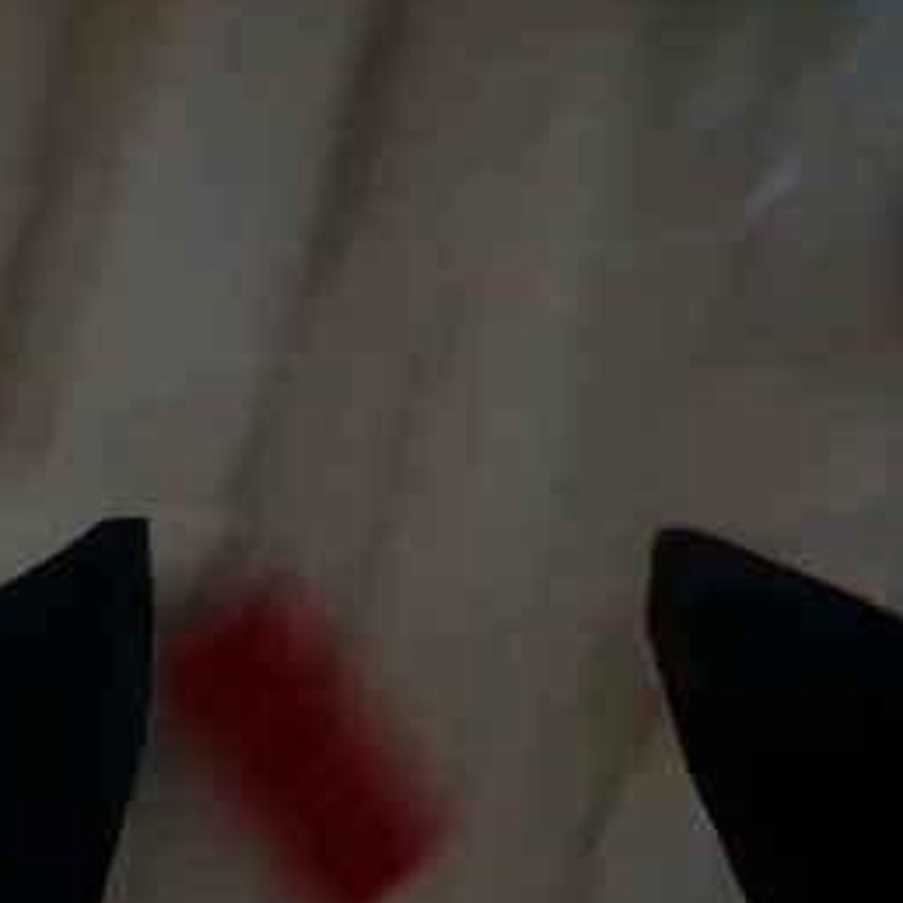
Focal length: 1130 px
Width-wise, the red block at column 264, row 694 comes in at 0.03 metres.
